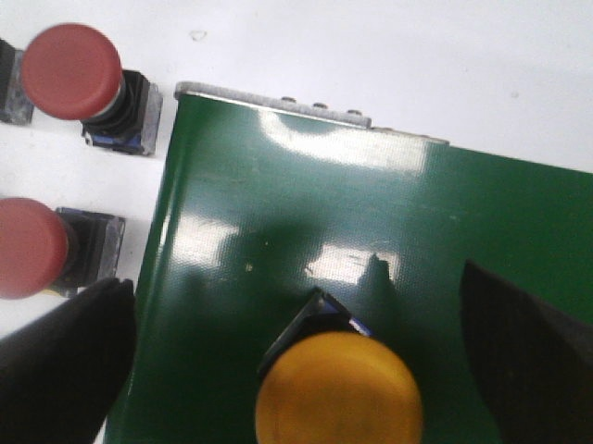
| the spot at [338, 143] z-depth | 18.1 cm |
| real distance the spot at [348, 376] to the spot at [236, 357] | 7.4 cm |
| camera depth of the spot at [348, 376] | 11.2 cm |
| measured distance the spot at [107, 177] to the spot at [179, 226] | 9.3 cm |
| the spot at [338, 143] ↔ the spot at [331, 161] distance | 0.8 cm |
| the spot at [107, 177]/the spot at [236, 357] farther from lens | The spot at [107, 177] |
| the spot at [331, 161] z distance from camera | 18.1 cm |
